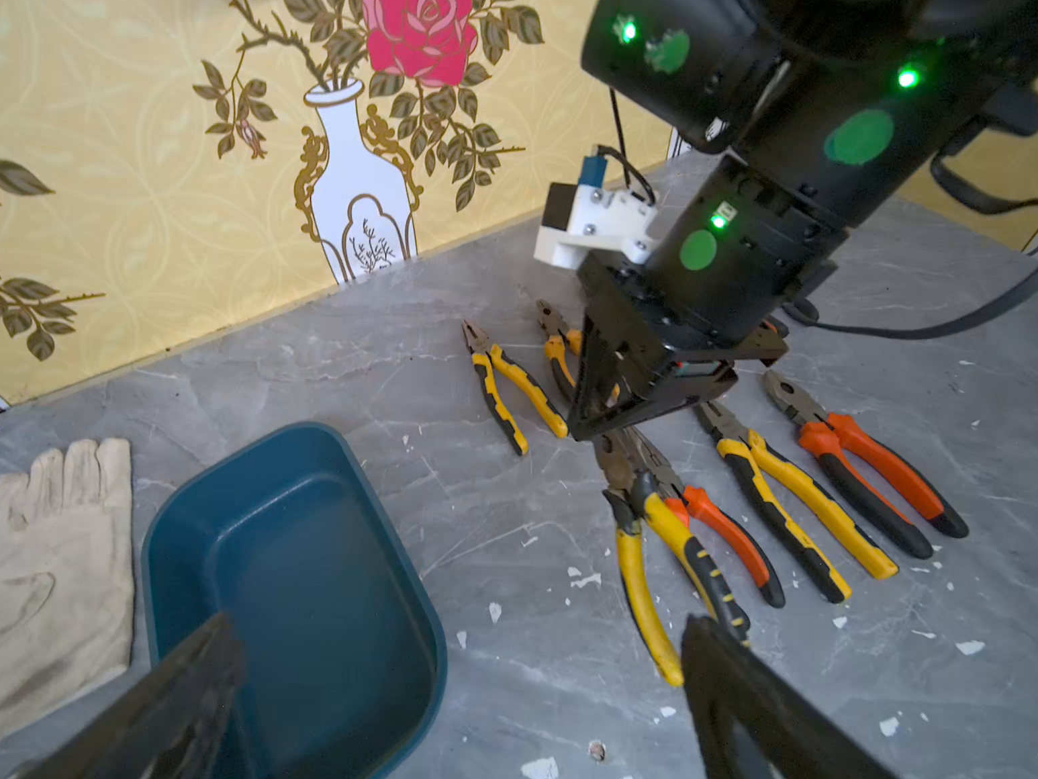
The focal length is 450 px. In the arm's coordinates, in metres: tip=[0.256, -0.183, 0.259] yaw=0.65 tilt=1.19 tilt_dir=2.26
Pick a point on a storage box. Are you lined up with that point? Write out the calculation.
Storage box: at (307, 554)
Where the gripper would land if lowered vertically: (498, 749)
Error right in the picture ≈ -0.152 m
Error up in the picture ≈ 0.124 m
Picture right, in the arm's axes = (cos(yaw), sin(yaw)) = (cos(0.65), sin(0.65)) = (0.796, 0.605)
Picture up, in the arm's axes = (-sin(yaw), cos(yaw)) = (-0.605, 0.796)
Move = error right × picture right + error up × picture up = -0.152 × (0.796, 0.605) + 0.124 × (-0.605, 0.796) = (-0.196, 0.007) m
Target = tip + move = (0.256, -0.183) + (-0.196, 0.007) = (0.060, -0.176) m
Distance to move = √((-0.196)² + 0.007²) = 0.196 m
Lined up (within 0.02 m)? 0.196 ≥ 0.02, so no
